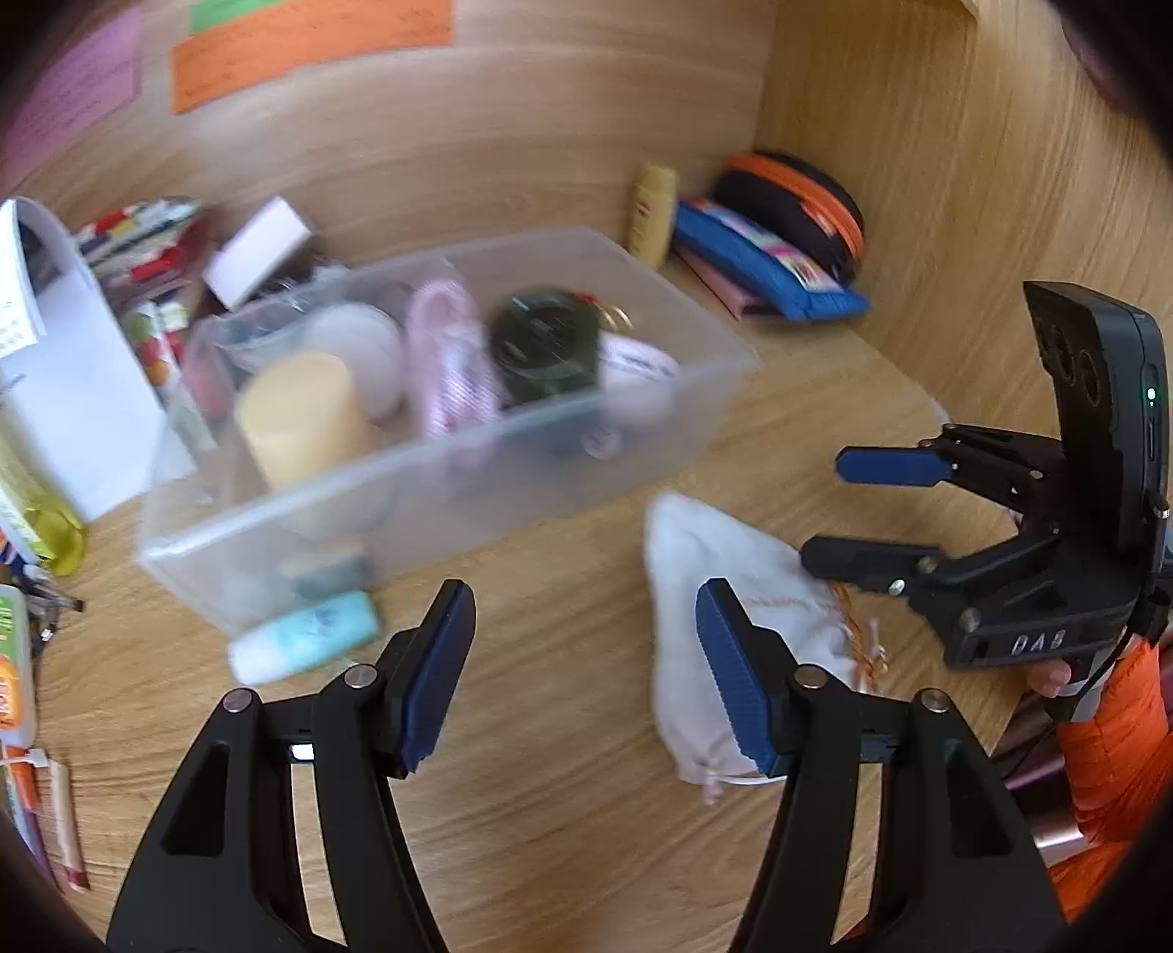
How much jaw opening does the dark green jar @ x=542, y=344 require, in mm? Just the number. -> 37
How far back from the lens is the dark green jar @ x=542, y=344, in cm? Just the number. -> 14.0
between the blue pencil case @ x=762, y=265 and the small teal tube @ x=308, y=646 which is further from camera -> blue pencil case
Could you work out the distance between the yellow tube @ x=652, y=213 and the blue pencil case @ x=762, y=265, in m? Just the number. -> 0.112
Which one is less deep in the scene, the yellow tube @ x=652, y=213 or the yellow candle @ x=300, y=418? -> yellow candle
